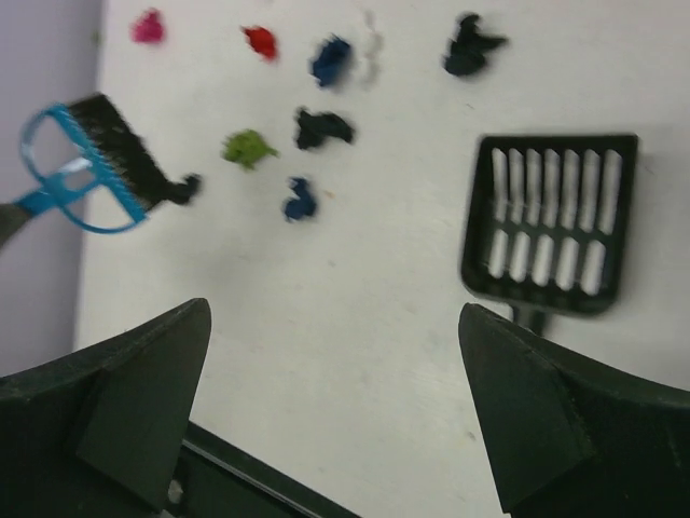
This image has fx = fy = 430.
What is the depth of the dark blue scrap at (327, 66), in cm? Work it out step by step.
True size ≈ 4.6 cm
Edges: (318, 83), (342, 39)
Size in the image = √((342 - 318)² + (83 - 39)²) = 50 px
Distance = focal length × true size / size in the image = 430 × 4.6 / 50 = 39.6 cm
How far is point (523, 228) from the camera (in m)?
0.303
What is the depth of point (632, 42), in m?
0.272
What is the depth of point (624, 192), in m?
0.249
